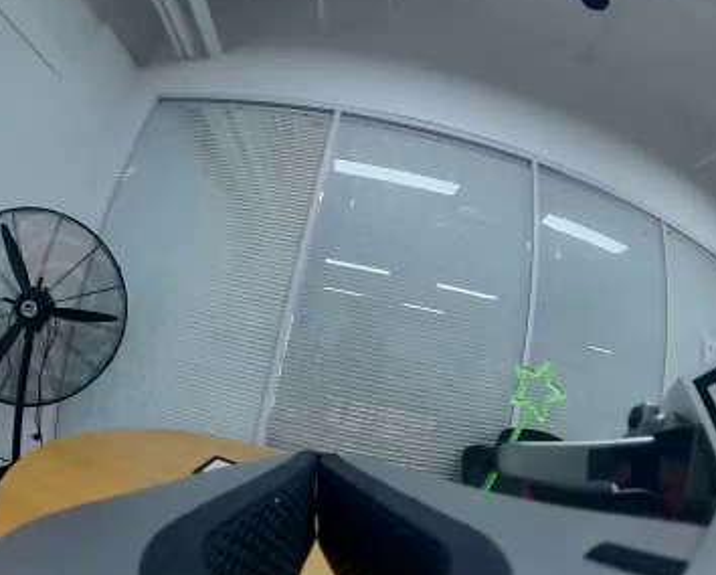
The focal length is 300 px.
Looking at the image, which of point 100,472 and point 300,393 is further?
point 300,393

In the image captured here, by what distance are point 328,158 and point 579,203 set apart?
142.4 cm

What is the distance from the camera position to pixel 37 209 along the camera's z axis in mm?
756

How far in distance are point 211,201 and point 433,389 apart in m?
1.347

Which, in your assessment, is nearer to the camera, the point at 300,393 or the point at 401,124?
the point at 300,393

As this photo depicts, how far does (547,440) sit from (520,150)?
4.787 feet

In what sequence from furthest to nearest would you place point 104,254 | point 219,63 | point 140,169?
point 219,63 > point 140,169 > point 104,254

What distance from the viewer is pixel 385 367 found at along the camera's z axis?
1.268 meters

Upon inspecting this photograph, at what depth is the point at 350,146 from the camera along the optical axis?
58.53 inches

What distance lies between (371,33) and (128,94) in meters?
1.579

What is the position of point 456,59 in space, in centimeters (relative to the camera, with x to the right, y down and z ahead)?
(66.0, -144.9, 170.8)

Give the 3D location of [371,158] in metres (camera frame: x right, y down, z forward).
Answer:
(0.075, -0.642, 1.481)

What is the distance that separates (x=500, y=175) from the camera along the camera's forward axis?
5.081ft

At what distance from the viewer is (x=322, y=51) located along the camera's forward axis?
1611 millimetres

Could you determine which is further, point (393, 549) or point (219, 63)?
point (219, 63)

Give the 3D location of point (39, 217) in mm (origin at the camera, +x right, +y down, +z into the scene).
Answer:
(-1168, -287, 768)

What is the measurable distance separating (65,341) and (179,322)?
0.502 m

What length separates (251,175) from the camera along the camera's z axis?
4.593 feet

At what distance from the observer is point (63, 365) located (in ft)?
2.867

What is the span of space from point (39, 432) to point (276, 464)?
1.516m

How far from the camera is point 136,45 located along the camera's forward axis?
1355 mm

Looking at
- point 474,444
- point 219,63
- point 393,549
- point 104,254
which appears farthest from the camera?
point 219,63

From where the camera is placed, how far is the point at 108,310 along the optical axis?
100.1cm
